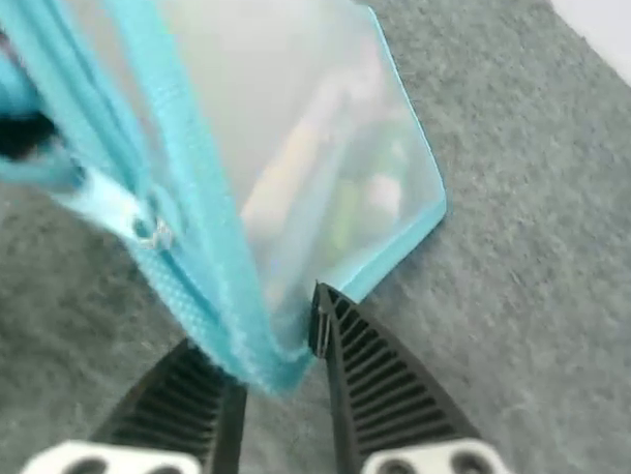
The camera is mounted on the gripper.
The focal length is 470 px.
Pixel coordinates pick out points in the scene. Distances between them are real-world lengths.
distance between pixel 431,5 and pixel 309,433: 0.269 meters
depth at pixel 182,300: 0.091 meters
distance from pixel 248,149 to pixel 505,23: 0.226 meters
